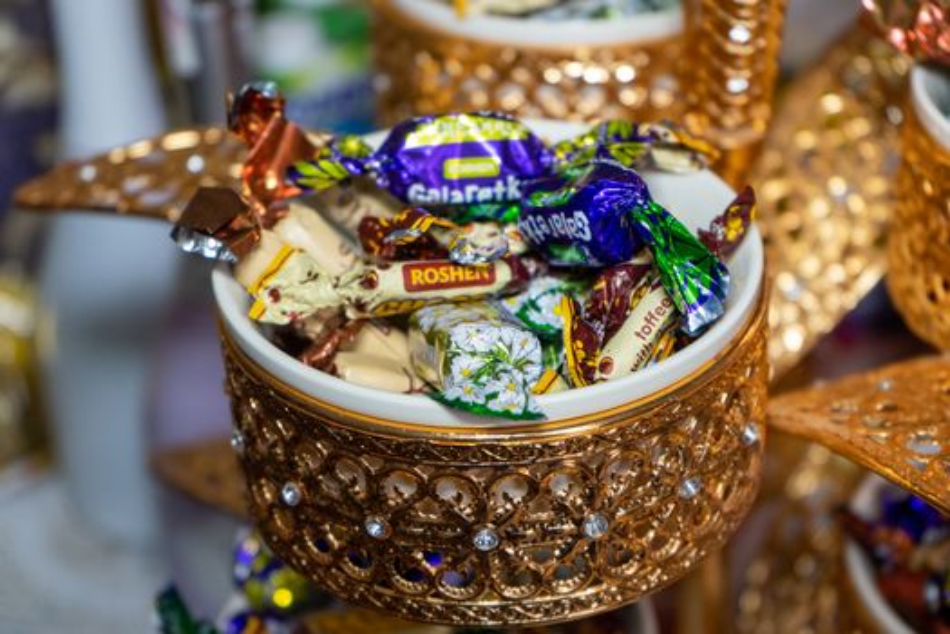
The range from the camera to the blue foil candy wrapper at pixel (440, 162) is 20.2 inches.
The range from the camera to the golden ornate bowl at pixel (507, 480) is 18.0 inches.
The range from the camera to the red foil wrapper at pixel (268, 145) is 20.6 inches.
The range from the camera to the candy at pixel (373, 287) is 19.2 inches.
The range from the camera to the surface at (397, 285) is 19.3 inches.
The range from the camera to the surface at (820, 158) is 24.7 inches.
